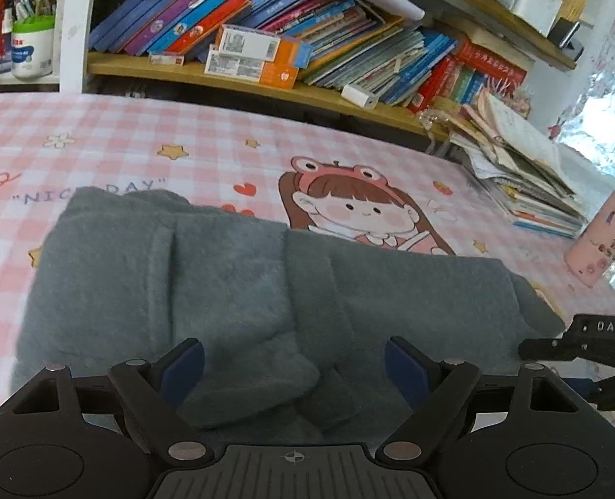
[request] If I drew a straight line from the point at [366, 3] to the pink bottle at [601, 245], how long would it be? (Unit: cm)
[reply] 57.7 centimeters.
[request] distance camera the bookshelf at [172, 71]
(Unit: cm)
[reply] 48.6 centimeters.
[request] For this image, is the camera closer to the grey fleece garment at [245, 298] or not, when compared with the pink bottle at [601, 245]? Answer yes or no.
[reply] Yes.
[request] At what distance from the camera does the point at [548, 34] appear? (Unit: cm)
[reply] 54.6 centimeters.
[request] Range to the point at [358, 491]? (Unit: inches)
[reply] 1.9 inches.
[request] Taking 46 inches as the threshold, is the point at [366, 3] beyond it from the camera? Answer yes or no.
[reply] No.
